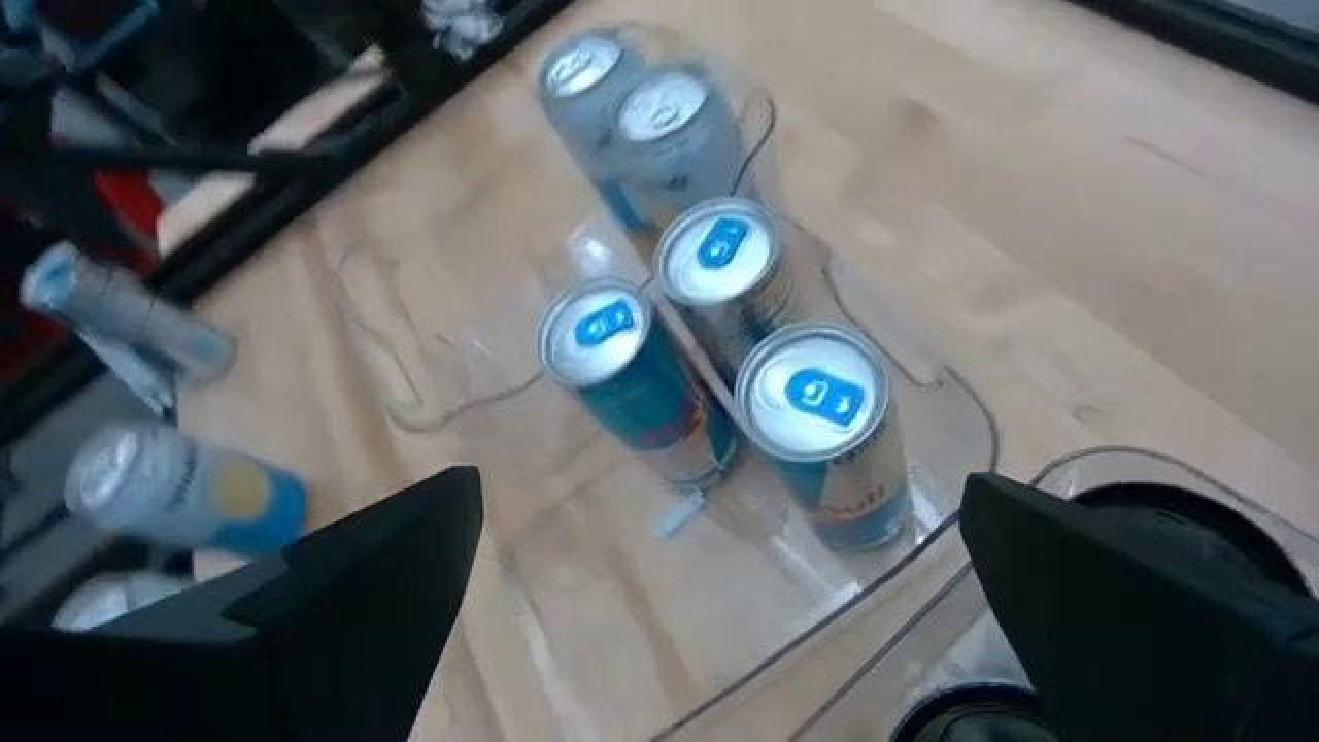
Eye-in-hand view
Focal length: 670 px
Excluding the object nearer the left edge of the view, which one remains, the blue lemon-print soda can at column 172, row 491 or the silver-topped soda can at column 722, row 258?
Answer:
the silver-topped soda can
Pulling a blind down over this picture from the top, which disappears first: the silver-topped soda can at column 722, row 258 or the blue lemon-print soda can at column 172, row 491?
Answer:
the silver-topped soda can
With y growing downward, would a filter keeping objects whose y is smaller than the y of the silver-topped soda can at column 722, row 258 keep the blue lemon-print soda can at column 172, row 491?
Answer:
no
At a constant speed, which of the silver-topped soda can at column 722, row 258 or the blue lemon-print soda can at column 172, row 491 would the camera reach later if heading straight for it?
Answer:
the blue lemon-print soda can
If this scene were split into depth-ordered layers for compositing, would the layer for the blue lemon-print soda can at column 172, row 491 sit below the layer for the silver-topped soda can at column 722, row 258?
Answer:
yes
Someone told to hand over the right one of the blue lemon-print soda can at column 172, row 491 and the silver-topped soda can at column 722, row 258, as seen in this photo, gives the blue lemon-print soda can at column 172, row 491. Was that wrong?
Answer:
yes
